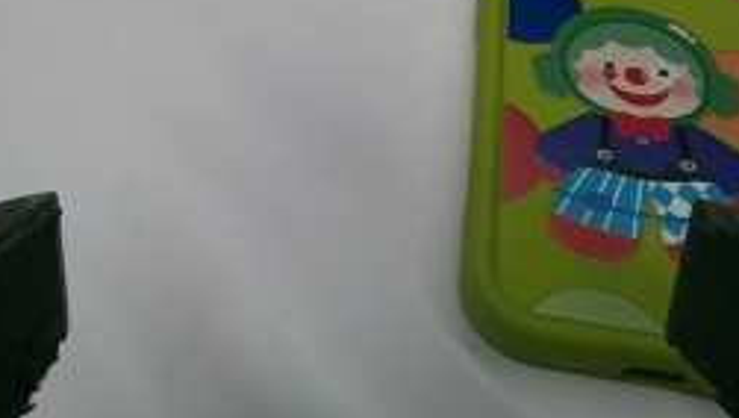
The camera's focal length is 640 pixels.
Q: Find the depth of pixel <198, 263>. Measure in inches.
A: Depth: 5.7 in.
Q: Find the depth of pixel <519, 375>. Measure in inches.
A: Depth: 5.3 in.
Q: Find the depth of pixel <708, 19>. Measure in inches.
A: Depth: 6.9 in.
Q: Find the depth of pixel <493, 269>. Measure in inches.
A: Depth: 5.4 in.
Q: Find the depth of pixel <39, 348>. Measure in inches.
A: Depth: 3.1 in.
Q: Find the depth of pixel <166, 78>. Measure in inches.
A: Depth: 6.7 in.
